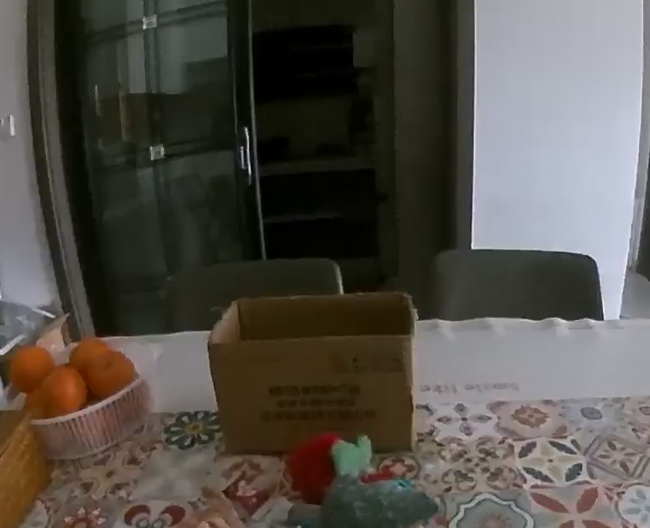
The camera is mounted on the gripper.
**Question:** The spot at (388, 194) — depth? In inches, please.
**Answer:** 77.4

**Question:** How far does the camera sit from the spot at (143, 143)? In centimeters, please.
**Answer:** 187.1

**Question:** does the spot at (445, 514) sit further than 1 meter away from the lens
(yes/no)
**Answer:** No.

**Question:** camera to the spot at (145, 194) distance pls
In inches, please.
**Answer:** 75.8

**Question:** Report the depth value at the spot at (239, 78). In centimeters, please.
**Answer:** 177.8

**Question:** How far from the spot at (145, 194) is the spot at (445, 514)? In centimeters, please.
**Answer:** 174.1

